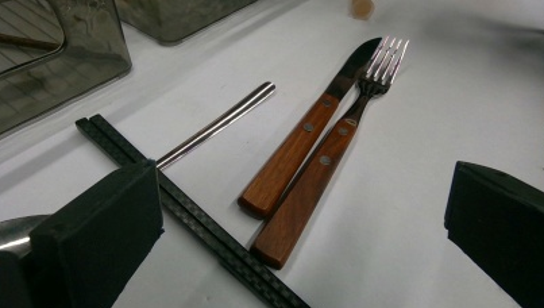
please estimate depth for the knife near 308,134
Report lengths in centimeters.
around 16.9 cm
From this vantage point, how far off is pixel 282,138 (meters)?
around 0.177 m
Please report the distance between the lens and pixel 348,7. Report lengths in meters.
around 0.301 m
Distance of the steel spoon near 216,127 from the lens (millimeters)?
around 175 mm
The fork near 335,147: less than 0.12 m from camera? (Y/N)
N
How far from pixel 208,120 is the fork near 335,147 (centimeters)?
around 7.7 cm
